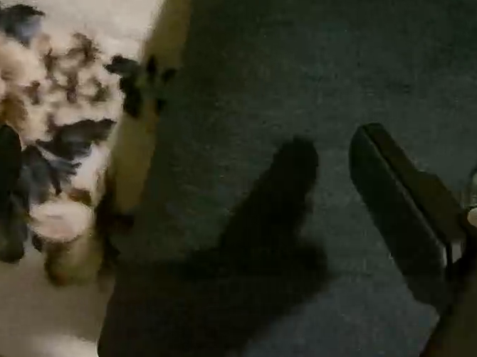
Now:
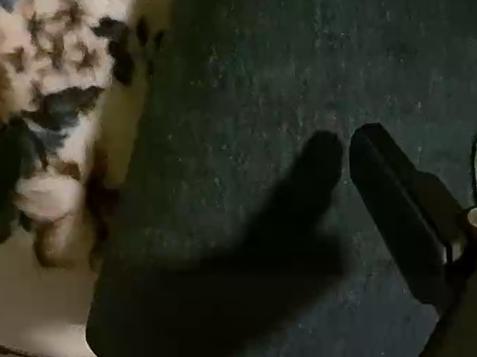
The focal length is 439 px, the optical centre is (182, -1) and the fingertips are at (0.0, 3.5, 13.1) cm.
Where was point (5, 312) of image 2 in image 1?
[17, 326]
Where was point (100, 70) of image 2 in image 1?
[113, 104]
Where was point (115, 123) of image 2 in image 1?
[126, 153]
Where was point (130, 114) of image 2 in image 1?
[142, 147]
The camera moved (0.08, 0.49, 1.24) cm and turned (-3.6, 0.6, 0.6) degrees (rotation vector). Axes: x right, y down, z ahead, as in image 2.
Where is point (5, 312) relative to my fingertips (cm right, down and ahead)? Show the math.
Same point in image 1: (17, 326)
Lens distortion: too large to triangulate
Estimated depth ≈ 13.6 cm
Right of the camera ≈ -7.3 cm
Down from the camera ≈ 13.0 cm
From the fingertips = (right, down, depth) - fingertips = (-7.3, 13.0, 13.6) - (0.0, 3.5, 13.1) = (-7.3, 9.5, 0.5) cm
Would the fingertips close on that exact spot? no
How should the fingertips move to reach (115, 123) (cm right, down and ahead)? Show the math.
Same point in image 1: (126, 153)
Lens distortion: small
Without the rotation = (126, 153) rotated by (3.6, -0.6, -0.6) degrees = (124, 123)
Disparity in x = 124 - 115 = 9 px, too small to triangulate
Estimated depth ≈ 15.4 cm
Right of the camera ≈ -2.4 cm
Down from the camera ≈ 4.5 cm
From the fingertips = (right, down, depth) - fingertips = (-2.4, 4.5, 15.4) - (0.0, 3.5, 13.1) = (-2.4, 1.0, 2.3) cm
Would the fingertips close on that exact spot? no
